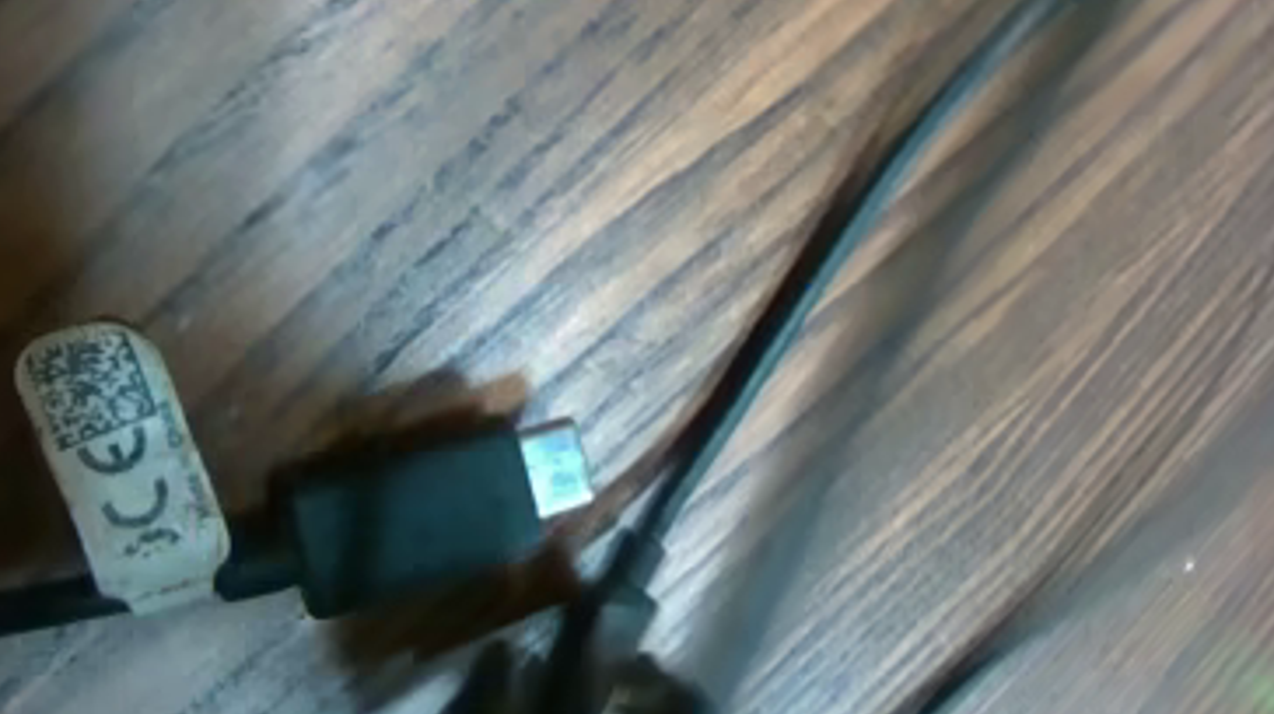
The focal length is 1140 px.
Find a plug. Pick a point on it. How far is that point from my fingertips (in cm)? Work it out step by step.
Where the fingertips would meet: pixel (573, 702), depth ≈ 9.5 cm
Plug: pixel (397, 519), depth ≈ 9.9 cm
Ahead = object depth - fingertip depth = 9.9 - 9.5 = 0.4 cm
Right of the fingertips ≈ -1.5 cm
Down from the fingertips ≈ -1.5 cm
Straight-line distance = √(ahead² + right² + down²) = √(0.4² + (-1.5)² + (-1.5)²) = 2.2 cm
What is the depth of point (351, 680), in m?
0.111
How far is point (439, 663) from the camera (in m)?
0.116
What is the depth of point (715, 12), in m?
0.105
